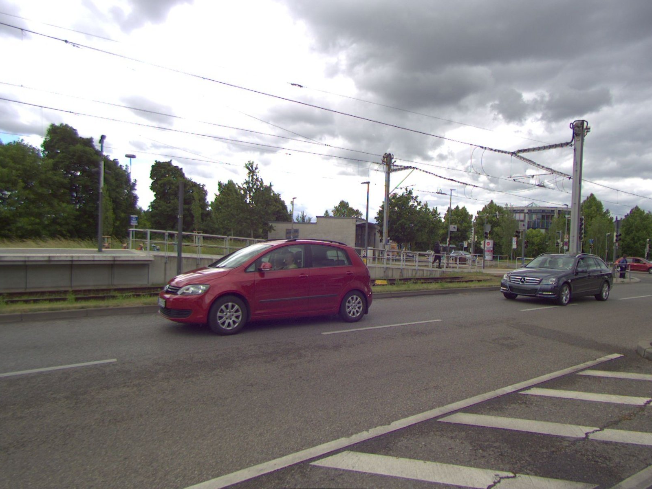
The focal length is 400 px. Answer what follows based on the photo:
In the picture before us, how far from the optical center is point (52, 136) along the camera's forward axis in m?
34.5

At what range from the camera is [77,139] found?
35319mm

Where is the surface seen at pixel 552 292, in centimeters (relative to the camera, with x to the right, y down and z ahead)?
(654, 133, 1160)

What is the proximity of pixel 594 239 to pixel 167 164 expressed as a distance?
64.8 metres

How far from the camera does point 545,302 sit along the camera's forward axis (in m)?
11.4

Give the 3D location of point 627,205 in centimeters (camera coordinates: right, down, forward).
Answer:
(5844, -724, 7792)

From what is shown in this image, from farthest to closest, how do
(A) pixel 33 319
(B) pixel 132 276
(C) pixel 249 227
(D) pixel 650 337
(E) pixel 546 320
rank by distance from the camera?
(C) pixel 249 227 > (B) pixel 132 276 > (E) pixel 546 320 > (A) pixel 33 319 > (D) pixel 650 337

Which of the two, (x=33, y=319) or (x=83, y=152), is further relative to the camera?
(x=83, y=152)

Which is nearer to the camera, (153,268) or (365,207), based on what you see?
(153,268)

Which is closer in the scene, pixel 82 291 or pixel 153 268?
pixel 82 291

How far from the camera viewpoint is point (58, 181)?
1267 inches

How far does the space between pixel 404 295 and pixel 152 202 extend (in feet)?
113

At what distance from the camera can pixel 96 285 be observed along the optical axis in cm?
1312

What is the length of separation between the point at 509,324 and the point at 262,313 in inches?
190

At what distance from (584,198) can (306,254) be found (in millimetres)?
85263

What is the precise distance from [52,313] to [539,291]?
12.2 m

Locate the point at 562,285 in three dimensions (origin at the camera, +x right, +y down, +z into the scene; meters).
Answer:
(6.80, 1.14, 11.56)

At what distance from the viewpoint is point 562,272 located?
11557 millimetres

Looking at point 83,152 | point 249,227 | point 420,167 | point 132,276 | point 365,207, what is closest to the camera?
point 132,276

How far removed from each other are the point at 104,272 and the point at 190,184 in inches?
1132

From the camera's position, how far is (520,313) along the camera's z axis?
30.3 feet

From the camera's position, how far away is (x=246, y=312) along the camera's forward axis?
6.61m

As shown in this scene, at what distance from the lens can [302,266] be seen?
724cm
